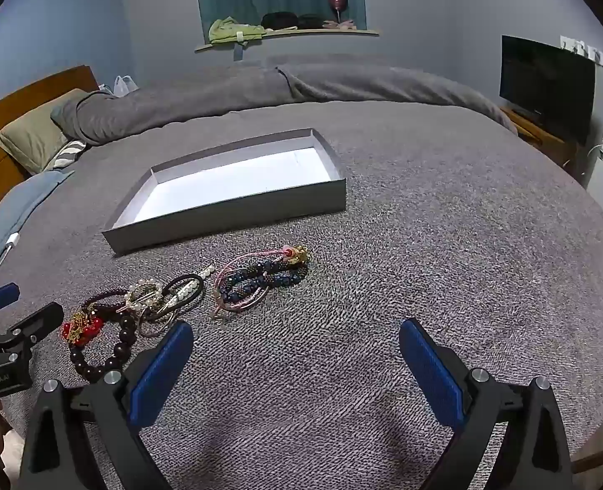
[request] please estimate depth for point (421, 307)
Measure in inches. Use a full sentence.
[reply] The camera depth at point (421, 307) is 6.7 inches.
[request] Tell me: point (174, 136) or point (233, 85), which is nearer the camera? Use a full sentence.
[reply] Looking at point (174, 136) and point (233, 85), what sits nearer the lens is point (174, 136).
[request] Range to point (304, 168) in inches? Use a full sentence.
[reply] Point (304, 168) has a depth from the camera of 13.8 inches.
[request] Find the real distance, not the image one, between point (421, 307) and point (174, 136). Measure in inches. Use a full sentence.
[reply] Measured point to point, point (421, 307) and point (174, 136) are 28.4 inches apart.
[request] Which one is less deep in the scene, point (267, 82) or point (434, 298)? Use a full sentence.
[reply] In this photo, of point (267, 82) and point (434, 298), the one closer to the camera is point (434, 298).
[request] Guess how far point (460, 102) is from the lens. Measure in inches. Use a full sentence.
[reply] The distance between the lens and point (460, 102) is 24.9 inches.
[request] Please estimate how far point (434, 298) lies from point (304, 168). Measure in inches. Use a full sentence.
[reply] A string stretched from point (434, 298) to point (304, 168) would measure 9.8 inches.
